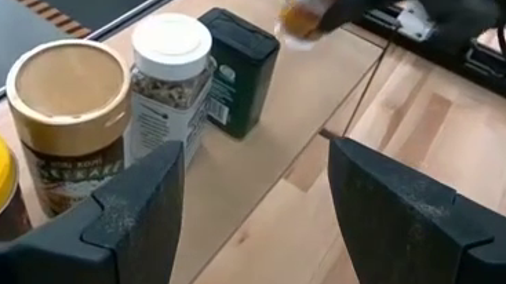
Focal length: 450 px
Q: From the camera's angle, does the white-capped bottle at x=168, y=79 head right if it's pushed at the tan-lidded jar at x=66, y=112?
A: no
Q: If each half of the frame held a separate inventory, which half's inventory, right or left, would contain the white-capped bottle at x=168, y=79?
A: left
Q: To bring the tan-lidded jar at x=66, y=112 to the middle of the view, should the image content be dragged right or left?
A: right
